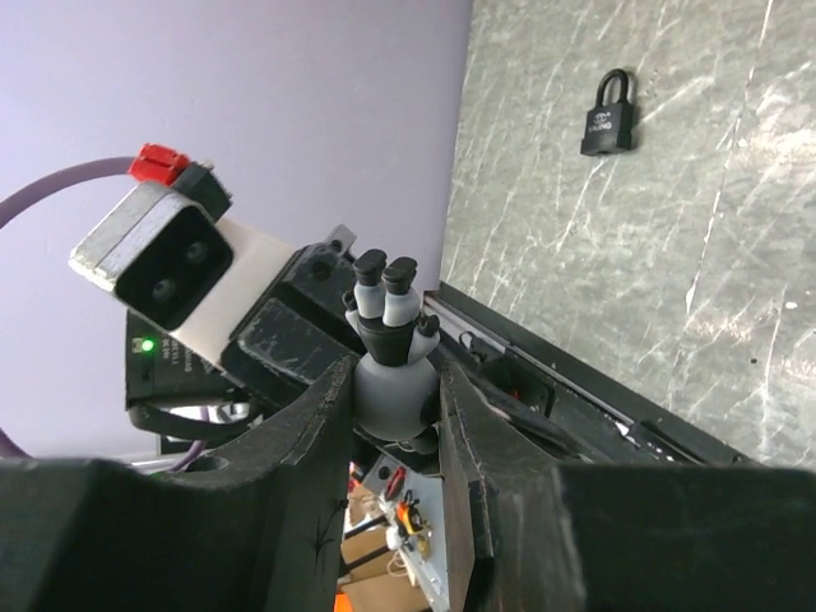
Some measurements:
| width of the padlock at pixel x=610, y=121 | 0.046 meters |
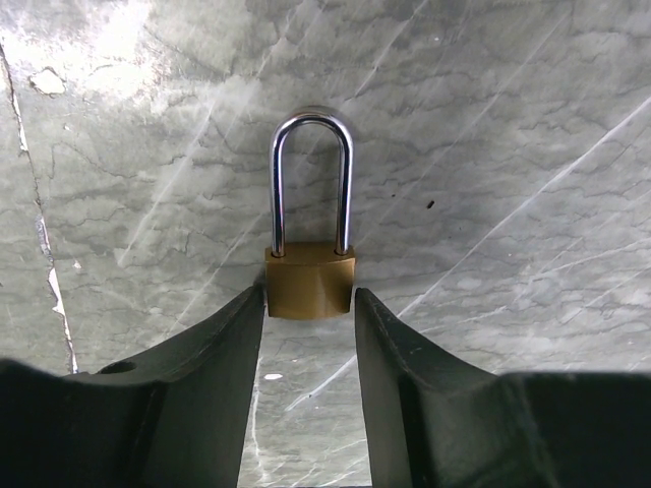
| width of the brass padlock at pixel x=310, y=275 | 0.025 meters |
